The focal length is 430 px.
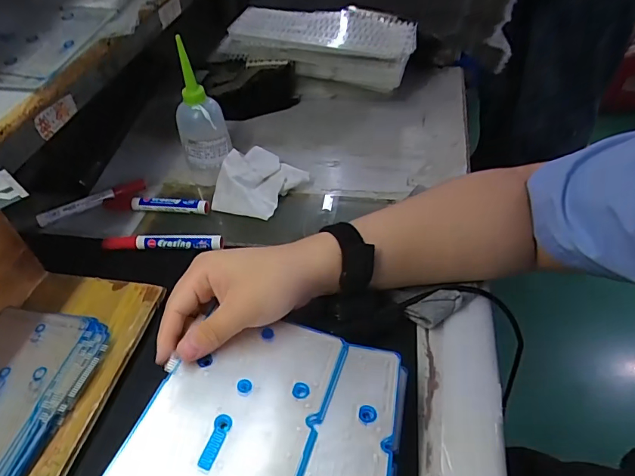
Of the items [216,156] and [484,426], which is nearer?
[484,426]

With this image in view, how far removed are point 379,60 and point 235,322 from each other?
0.466 metres

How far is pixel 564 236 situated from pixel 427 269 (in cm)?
10.5

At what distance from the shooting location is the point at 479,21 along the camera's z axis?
79.9 centimetres

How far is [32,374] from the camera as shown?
32.8 centimetres

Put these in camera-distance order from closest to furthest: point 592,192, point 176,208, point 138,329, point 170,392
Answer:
point 170,392 → point 592,192 → point 138,329 → point 176,208

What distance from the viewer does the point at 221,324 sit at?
308 millimetres

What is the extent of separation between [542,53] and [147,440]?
4.391ft

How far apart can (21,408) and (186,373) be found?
143 millimetres

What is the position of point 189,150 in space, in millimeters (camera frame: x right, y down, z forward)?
(-163, -110, 525)

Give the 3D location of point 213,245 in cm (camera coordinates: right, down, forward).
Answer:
(-11.7, 0.8, 46.5)

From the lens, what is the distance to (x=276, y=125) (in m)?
0.695

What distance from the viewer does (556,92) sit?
1.368 m

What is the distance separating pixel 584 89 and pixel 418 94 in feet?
3.222

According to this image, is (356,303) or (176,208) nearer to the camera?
(356,303)

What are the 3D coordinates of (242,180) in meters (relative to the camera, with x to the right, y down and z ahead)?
(-0.098, -0.072, 0.536)

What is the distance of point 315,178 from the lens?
0.568m

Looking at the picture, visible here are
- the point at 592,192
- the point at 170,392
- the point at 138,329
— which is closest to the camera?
the point at 170,392

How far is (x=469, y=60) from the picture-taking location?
82.4cm

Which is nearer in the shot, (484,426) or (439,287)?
(484,426)

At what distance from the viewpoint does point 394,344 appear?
383 millimetres

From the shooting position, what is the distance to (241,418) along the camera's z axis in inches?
11.14

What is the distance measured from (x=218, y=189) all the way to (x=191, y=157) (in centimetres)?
5.7
